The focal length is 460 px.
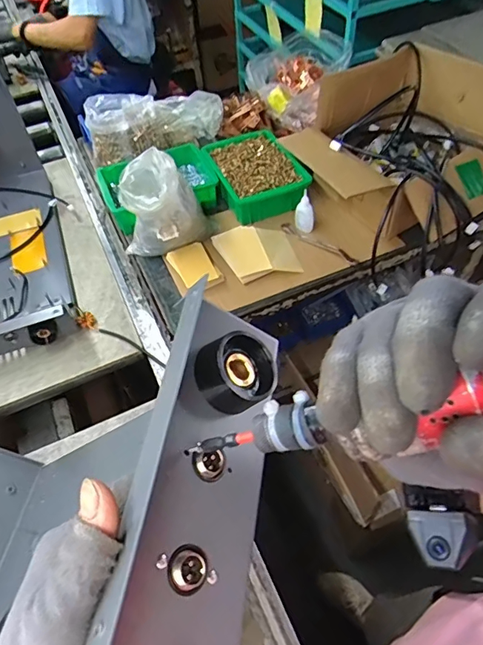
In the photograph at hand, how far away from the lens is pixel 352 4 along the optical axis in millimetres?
1213

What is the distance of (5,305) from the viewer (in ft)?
2.954

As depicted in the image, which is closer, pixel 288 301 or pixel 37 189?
pixel 288 301

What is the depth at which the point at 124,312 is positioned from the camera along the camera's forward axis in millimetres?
903

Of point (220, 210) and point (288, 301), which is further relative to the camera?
point (220, 210)

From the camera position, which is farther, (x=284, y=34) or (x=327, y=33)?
(x=284, y=34)

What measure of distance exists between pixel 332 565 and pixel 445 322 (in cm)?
131.2

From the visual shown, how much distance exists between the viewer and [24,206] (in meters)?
1.097

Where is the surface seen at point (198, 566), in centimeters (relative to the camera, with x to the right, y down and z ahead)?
(-2.2, 12.1, 22.7)

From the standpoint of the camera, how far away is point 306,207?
0.950m

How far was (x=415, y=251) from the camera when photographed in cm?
96.8

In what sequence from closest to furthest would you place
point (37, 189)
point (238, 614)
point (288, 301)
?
point (238, 614), point (288, 301), point (37, 189)

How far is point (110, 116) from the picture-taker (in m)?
1.014

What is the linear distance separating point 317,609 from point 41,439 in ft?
2.651

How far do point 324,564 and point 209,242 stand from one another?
943 mm

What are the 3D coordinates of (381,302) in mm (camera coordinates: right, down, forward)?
(407, -57, 1328)

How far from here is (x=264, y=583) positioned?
0.605 m

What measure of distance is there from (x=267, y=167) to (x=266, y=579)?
0.822 m

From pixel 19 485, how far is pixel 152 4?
8.115ft

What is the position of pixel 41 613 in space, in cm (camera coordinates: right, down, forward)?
(-8.0, 11.7, 18.3)

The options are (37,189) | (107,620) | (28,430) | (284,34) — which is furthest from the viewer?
(284,34)

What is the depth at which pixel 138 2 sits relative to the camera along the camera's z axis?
60.30 inches

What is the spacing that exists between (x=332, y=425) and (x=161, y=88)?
1929 millimetres
